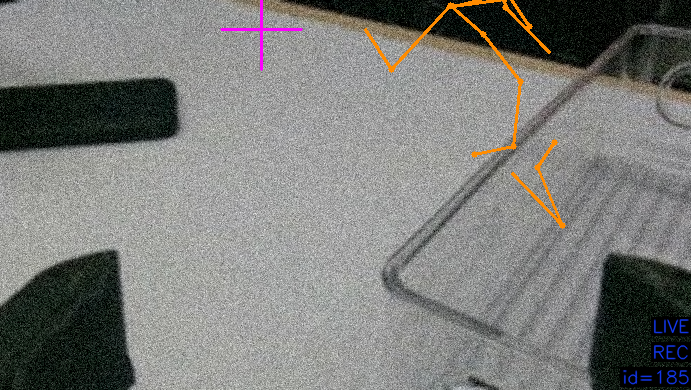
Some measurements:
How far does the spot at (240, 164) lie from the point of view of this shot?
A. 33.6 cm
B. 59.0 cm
A.
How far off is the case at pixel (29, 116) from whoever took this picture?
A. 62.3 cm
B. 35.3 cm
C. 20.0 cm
B.
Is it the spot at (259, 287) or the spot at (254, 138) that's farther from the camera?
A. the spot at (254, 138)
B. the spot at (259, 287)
A.
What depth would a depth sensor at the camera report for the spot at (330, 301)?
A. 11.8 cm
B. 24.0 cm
B.
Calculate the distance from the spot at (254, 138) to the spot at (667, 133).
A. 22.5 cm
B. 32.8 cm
A.
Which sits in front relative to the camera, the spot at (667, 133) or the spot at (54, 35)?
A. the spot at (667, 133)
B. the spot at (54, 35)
A.
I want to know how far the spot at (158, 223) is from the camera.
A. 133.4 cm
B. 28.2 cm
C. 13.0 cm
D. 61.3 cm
B.
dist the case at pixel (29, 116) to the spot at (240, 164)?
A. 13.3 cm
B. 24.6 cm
A.
